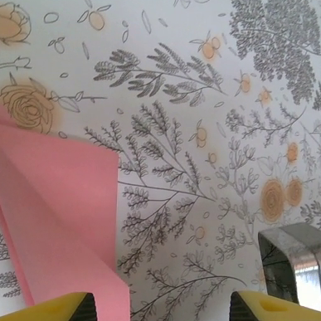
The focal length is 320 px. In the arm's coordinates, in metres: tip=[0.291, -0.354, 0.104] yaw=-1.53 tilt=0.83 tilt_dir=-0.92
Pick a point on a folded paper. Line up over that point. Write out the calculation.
Folded paper: pixel (47, 203)
Spot straight below the gripper: (48, 258)
Error right in the image ≈ 0.001 m
Error up in the image ≈ 0.026 m
Image right, in the arm's axes = (cos(yaw), sin(yaw)) = (cos(-1.53), sin(-1.53)) = (0.041, -0.999)
Image up, in the arm's axes = (-sin(yaw), cos(yaw)) = (0.999, 0.041)
Move = error right × image right + error up × image up = 0.001 × (0.041, -0.999) + 0.026 × (0.999, 0.041) = (0.026, 0.000) m
Goal = tip + move = (0.291, -0.354) + (0.026, 0.000) = (0.317, -0.354) m
Length of the move = √(0.026² + 0.000²) = 0.026 m
Lined up already (within 0.02 m)? 0.026 ≥ 0.02, so no
